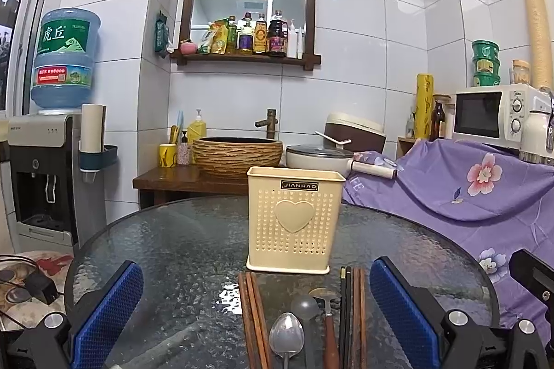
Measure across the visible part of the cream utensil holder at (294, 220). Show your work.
True size ≈ 13.0 cm
Edge pixels: (249, 218), (336, 223)
Size in the image = √((336 - 249)² + (223 - 218)²) = 87 px
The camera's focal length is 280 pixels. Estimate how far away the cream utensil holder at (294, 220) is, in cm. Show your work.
Depth = focal length · true size / size in the image = 280 · 13.0 / 87 = 41.8 cm
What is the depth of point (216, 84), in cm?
140.1
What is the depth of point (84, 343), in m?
0.06
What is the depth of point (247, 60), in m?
1.35
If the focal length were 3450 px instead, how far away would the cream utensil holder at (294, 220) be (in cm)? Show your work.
Depth = focal length · true size / size in the image = 3450 · 13.0 / 87 = 515.5 cm
